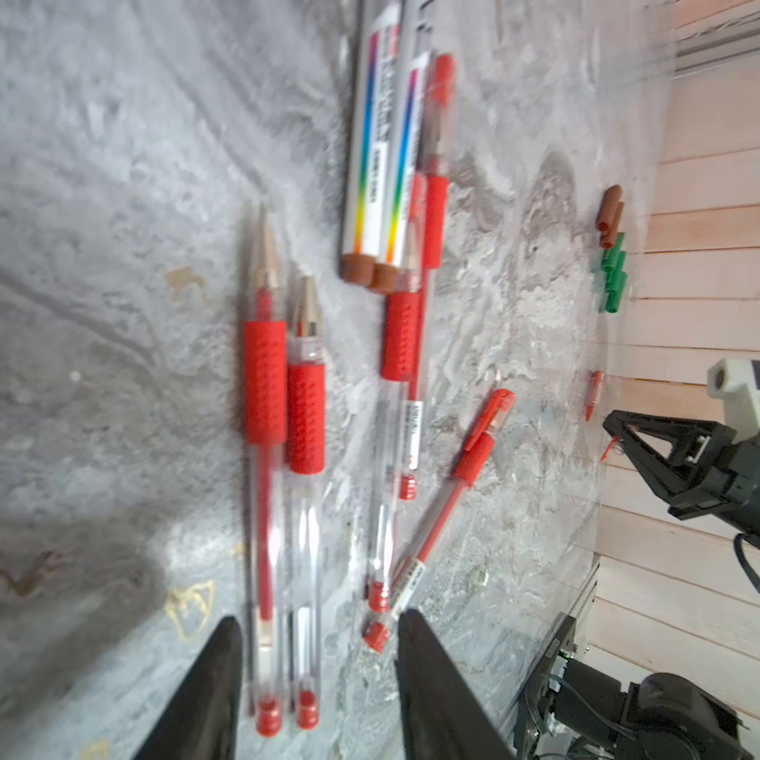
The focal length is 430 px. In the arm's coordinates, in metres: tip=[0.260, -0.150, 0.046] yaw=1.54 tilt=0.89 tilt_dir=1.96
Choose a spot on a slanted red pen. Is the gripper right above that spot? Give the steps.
Slanted red pen: pixel (308, 413)
Going straight down, the gripper lands at: (237, 577)
Error right in the image ≈ 0.017 m
Error up in the image ≈ 0.042 m
Image right, in the arm's axes = (cos(yaw), sin(yaw)) = (cos(1.54), sin(1.54)) = (0.031, 1.000)
Image up, in the arm's axes = (-sin(yaw), cos(yaw)) = (-1.000, 0.031)
Move = error right × image right + error up × image up = 0.017 × (0.031, 1.000) + 0.042 × (-1.000, 0.031) = (-0.041, 0.018) m
Goal = tip + move = (0.260, -0.150) + (-0.041, 0.018) = (0.219, -0.132) m
Distance to move = √((-0.041)² + 0.018²) = 0.045 m
Lined up (within 0.02 m)? 0.045 ≥ 0.02, so no
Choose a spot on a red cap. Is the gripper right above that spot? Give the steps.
Red cap: pixel (308, 703)
Going straight down, the gripper lands at: (237, 577)
Error right in the image ≈ 0.024 m
Error up in the image ≈ -0.050 m
Image right, in the arm's axes = (cos(yaw), sin(yaw)) = (cos(1.54), sin(1.54)) = (0.031, 1.000)
Image up, in the arm's axes = (-sin(yaw), cos(yaw)) = (-1.000, 0.031)
Move = error right × image right + error up × image up = 0.024 × (0.031, 1.000) + (-0.050) × (-1.000, 0.031) = (0.051, 0.022) m
Goal = tip + move = (0.260, -0.150) + (0.051, 0.022) = (0.311, -0.128) m
Distance to move = √(0.051² + 0.022²) = 0.056 m
Lined up (within 0.02 m)? 0.056 ≥ 0.02, so no
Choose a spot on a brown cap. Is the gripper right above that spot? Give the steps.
Brown cap: pixel (354, 265)
Going straight down, the gripper lands at: (237, 577)
Error right in the image ≈ 0.037 m
Error up in the image ≈ 0.079 m
Image right, in the arm's axes = (cos(yaw), sin(yaw)) = (cos(1.54), sin(1.54)) = (0.031, 1.000)
Image up, in the arm's axes = (-sin(yaw), cos(yaw)) = (-1.000, 0.031)
Move = error right × image right + error up × image up = 0.037 × (0.031, 1.000) + 0.079 × (-1.000, 0.031) = (-0.078, 0.039) m
Goal = tip + move = (0.260, -0.150) + (-0.078, 0.039) = (0.182, -0.111) m
Distance to move = √((-0.078)² + 0.039²) = 0.087 m
Lined up (within 0.02 m)? 0.087 ≥ 0.02, so no
